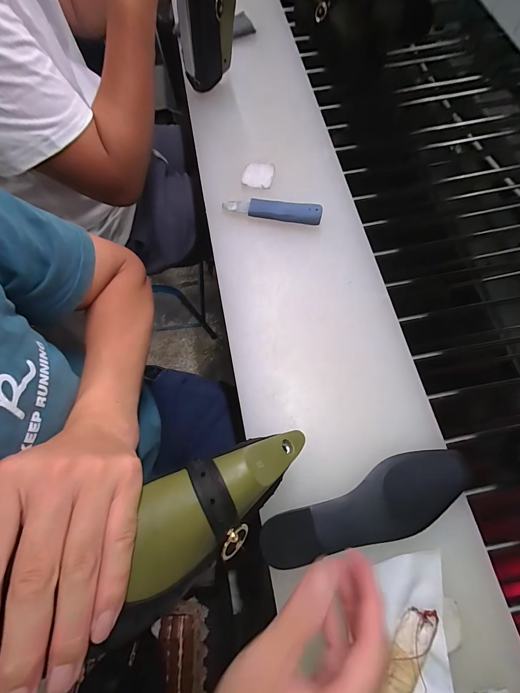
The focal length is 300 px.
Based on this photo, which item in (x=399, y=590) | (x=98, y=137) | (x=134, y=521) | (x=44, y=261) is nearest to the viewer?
(x=134, y=521)

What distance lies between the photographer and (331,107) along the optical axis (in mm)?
658

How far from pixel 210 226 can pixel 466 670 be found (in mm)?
617

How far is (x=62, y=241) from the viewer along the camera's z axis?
28.1 cm

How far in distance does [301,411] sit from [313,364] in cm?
6.7

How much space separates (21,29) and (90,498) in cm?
47.9

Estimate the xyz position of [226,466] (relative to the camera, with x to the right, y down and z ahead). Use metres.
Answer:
(-0.025, 0.091, 0.226)

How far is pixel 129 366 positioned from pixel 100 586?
0.665 ft

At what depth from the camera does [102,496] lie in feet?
0.61

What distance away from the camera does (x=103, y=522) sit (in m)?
0.18

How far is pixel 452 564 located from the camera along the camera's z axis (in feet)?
1.04

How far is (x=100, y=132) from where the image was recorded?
39.8 centimetres

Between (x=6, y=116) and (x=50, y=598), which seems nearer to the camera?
(x=50, y=598)

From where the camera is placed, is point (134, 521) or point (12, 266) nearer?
point (134, 521)

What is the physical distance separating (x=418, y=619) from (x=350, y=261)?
436 millimetres

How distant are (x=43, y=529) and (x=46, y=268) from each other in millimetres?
213

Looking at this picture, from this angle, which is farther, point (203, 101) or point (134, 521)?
point (203, 101)

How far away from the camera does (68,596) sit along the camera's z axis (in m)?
0.16

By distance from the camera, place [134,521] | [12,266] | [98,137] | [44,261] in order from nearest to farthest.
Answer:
[134,521] < [12,266] < [44,261] < [98,137]

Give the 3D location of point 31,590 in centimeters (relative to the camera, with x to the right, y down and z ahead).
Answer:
(-11.9, 12.7, 15.5)

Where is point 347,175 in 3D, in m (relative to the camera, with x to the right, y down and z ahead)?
(0.175, -0.341, 0.591)

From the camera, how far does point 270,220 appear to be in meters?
0.47

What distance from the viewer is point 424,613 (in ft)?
0.99
